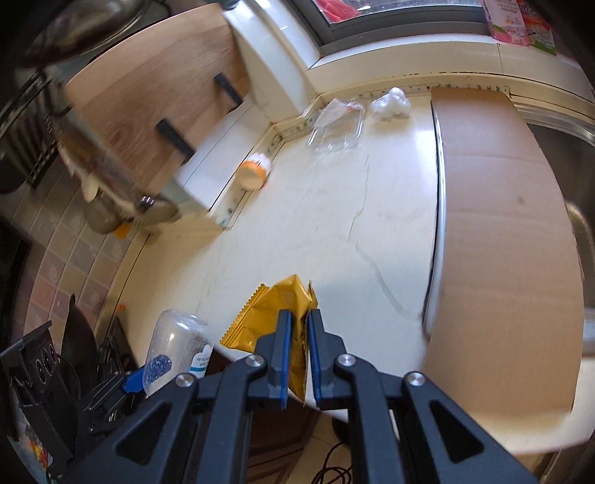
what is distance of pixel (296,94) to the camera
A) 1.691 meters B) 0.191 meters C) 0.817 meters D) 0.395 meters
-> D) 0.395 meters
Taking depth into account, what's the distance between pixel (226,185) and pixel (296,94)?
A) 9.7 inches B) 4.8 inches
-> A) 9.7 inches
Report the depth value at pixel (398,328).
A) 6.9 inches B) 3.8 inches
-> A) 6.9 inches
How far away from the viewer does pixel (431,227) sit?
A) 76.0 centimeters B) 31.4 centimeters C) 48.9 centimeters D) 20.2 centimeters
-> D) 20.2 centimeters
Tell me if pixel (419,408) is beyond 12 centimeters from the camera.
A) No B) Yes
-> A) No
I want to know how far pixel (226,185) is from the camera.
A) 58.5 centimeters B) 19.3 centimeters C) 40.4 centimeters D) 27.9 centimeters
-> C) 40.4 centimeters
